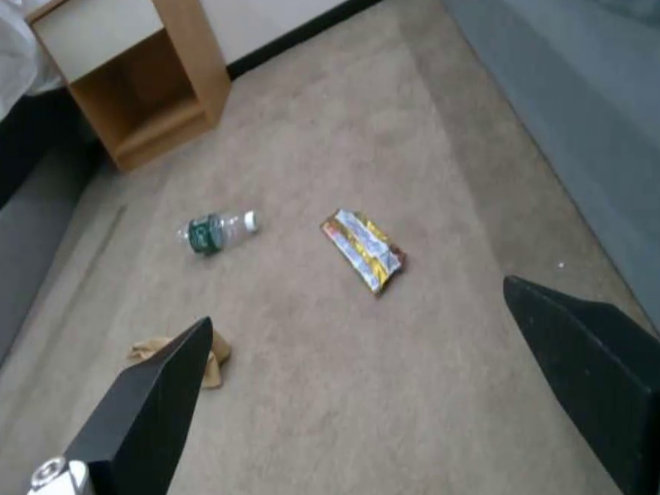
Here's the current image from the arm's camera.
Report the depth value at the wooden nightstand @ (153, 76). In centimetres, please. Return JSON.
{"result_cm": 144.4}

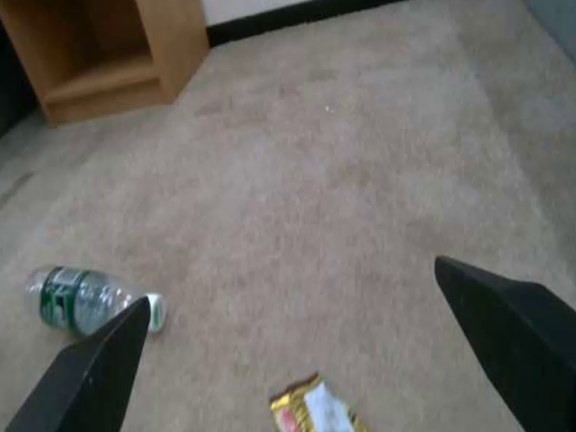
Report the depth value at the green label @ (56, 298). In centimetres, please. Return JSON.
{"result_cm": 39.4}

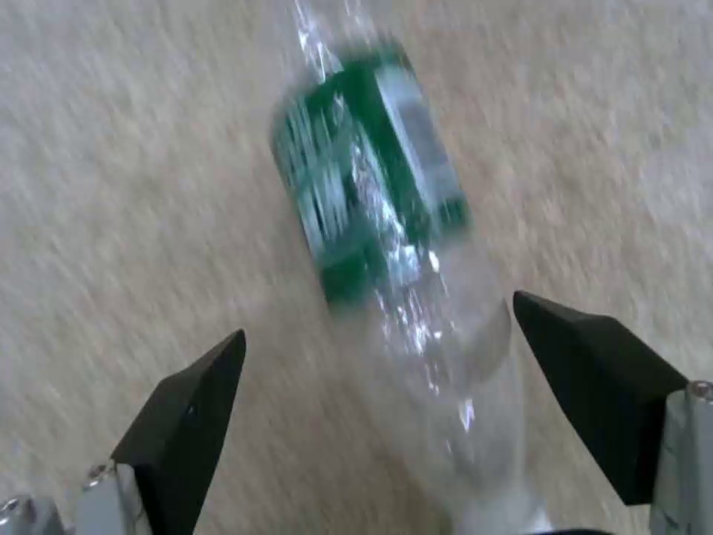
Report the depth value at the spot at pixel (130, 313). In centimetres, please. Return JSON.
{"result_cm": 13.4}

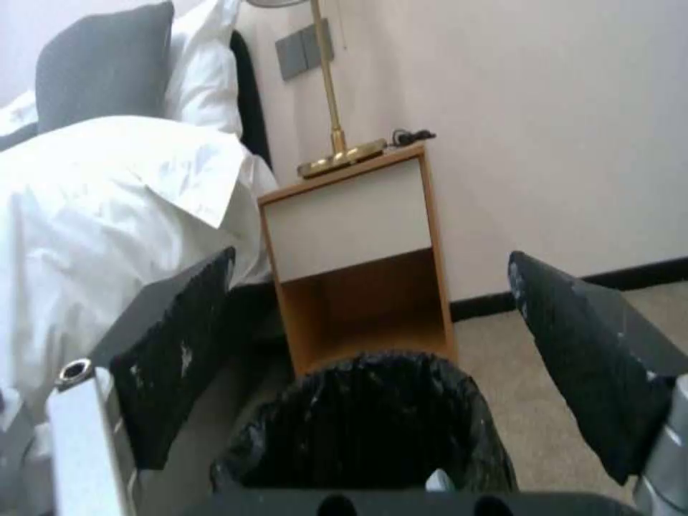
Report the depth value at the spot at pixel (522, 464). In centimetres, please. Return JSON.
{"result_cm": 60.0}

